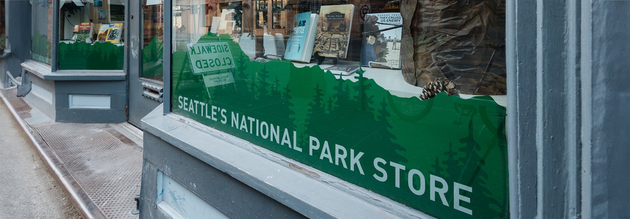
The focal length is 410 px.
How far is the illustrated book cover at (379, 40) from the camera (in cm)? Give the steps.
Edges: (381, 12), (381, 67)
Real size ≈ 21.0 cm
Size in pixels = 67 - 12 = 55 px
Distance = focal length × real size / size in pixels = 410 × 21.0 / 55 = 156.5 cm
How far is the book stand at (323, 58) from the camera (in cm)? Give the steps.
Edges: (313, 55), (338, 63)
Real size ≈ 11.7 cm
Size in pixels = √((338 - 313)² + (63 - 55)²) = 26 px
Distance = focal length × real size / size in pixels = 410 × 11.7 / 26 = 184.5 cm
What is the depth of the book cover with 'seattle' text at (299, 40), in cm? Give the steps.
Edges: (308, 12), (296, 61)
Real size ≈ 24.3 cm
Size in pixels = √((308 - 296)² + (61 - 12)²) = 50 px
Distance = focal length × real size / size in pixels = 410 × 24.3 / 50 = 199.3 cm
